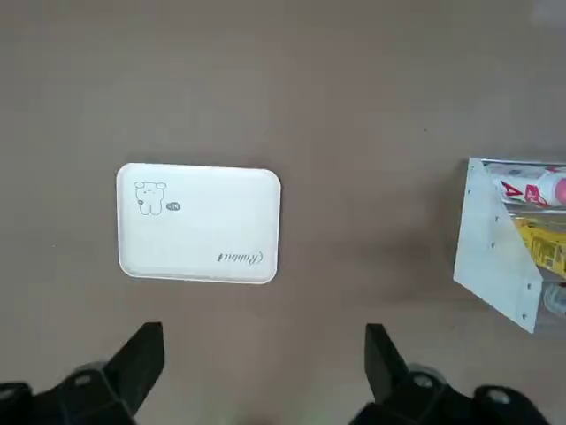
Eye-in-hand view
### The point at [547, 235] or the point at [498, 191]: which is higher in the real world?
The point at [547, 235].

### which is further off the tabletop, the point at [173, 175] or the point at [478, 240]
The point at [478, 240].

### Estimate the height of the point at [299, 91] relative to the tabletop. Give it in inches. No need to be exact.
Approximately 0 inches.

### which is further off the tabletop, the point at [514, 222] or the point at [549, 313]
The point at [549, 313].

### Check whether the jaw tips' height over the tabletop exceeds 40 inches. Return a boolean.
False.

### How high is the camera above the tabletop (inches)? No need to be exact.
Approximately 26 inches.

